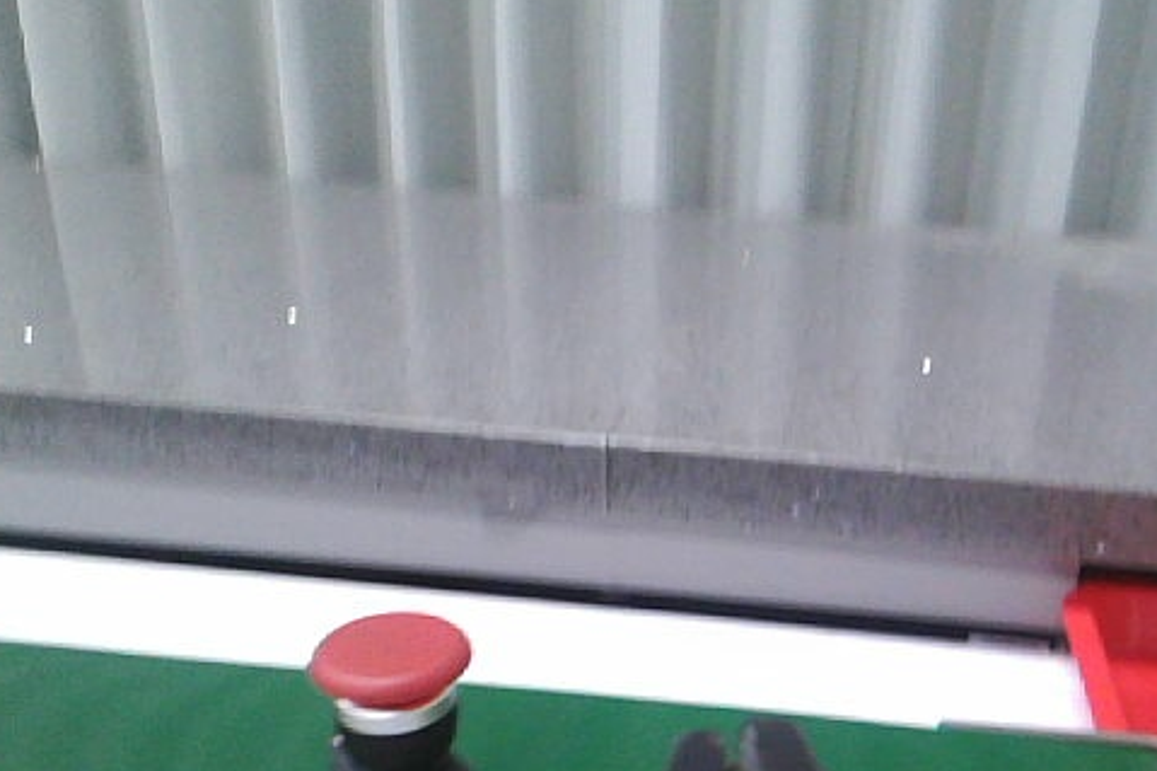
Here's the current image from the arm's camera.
[request] Quick check: width of the red button in centimetres? Roughly is fine.
[reply] The red button is roughly 4 cm across.
